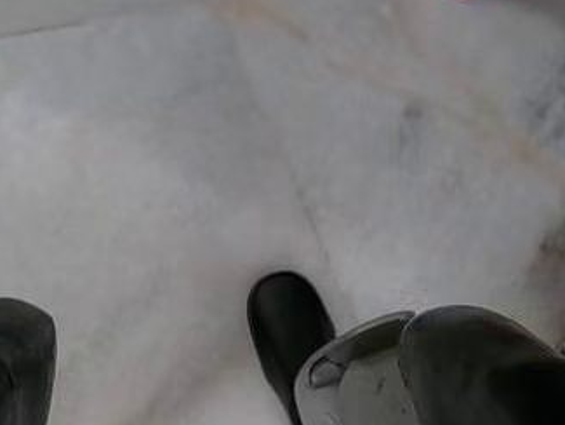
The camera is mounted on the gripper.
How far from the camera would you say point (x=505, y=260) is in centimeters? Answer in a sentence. Point (x=505, y=260) appears at a camera distance of 67.3 centimeters.
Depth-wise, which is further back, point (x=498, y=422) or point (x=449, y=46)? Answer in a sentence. Comparing how far point (x=498, y=422) and point (x=449, y=46) are from the camera, the farther is point (x=449, y=46).
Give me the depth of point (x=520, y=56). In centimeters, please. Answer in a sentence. Point (x=520, y=56) lies at roughly 68.0 centimeters from the camera.
